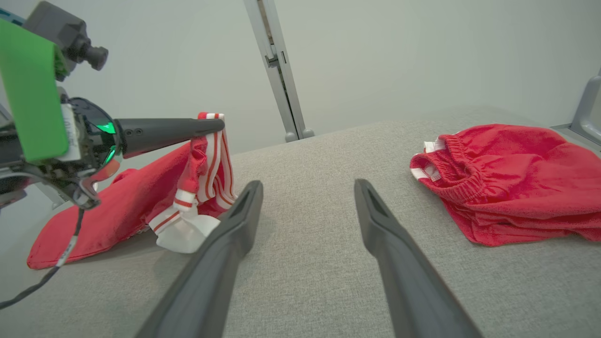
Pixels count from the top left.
Seen from the camera, pixel (410, 216) lies at a depth of 25.7 cm.
Pixel (103, 147) appears at a camera distance of 14.1 cm.
Given pixel (305, 259) and pixel (133, 54), the farther one from the lens is pixel (133, 54).
Relative to the camera, pixel (348, 165) sits at a depth of 36.3 cm.
